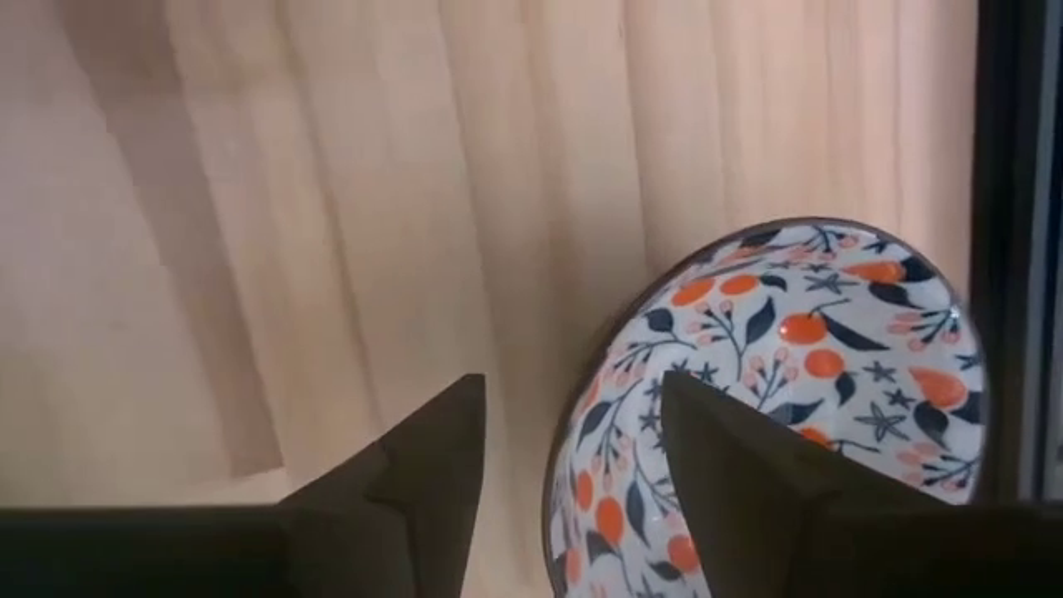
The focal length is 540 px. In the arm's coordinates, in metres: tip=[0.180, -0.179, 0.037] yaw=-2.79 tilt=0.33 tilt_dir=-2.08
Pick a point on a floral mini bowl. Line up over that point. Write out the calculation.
Floral mini bowl: at (806, 316)
Where the gripper would land: (521, 344)
Error right in the picture: about 0.079 m
Error up in the picture: about 0.009 m
Picture right, in the arm's axes = (cos(yaw), sin(yaw)) = (cos(-2.79), sin(-2.79)) = (-0.939, -0.344)
Picture up, in the arm's axes = (-sin(yaw), cos(yaw)) = (0.344, -0.939)
Move = error right * picture right + error up * picture up = 0.079 * (-0.939, -0.344) + 0.009 * (0.344, -0.939) = (-0.071, -0.036) m
Goal = tip + move = (0.180, -0.179) + (-0.071, -0.036) = (0.109, -0.215) m
Distance to move = sqrt((-0.071)^2 + (-0.036)^2) = 0.080 m
Lined up before the move (within 0.02 m)? 0.080 >= 0.02, so no
